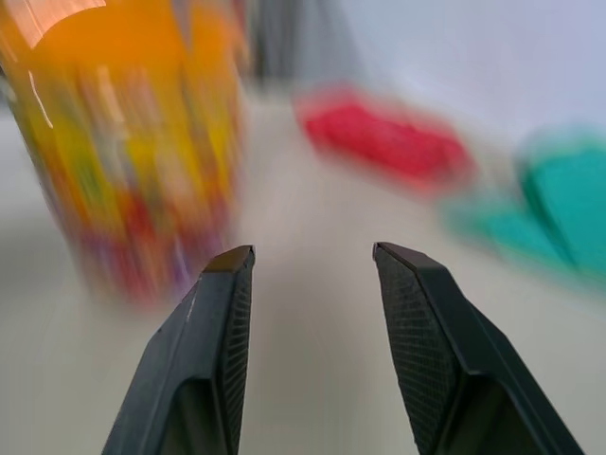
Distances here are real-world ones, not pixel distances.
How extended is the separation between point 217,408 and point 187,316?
0.016 m

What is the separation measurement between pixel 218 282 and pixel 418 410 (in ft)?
0.148

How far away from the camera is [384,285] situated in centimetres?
9.4

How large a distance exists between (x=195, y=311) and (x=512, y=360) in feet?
0.173

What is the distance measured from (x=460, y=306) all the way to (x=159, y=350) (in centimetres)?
5.2

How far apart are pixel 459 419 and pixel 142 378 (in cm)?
5.2

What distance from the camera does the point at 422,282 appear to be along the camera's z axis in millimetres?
70

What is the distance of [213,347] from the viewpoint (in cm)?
6.0

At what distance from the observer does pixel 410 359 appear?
0.075 metres

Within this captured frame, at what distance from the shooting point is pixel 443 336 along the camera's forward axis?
0.200 feet

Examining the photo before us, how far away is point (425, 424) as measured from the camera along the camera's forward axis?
6.7 cm

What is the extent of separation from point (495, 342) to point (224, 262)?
0.176 feet

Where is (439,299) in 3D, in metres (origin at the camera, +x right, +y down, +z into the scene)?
(0.025, 0.013, 0.066)

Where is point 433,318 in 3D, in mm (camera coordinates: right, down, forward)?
(23, 16, 64)

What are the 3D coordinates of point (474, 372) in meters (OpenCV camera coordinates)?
(0.027, 0.022, 0.056)

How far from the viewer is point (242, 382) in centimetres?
7.9

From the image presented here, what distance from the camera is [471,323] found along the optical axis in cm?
6.2

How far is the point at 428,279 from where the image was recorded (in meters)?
0.070
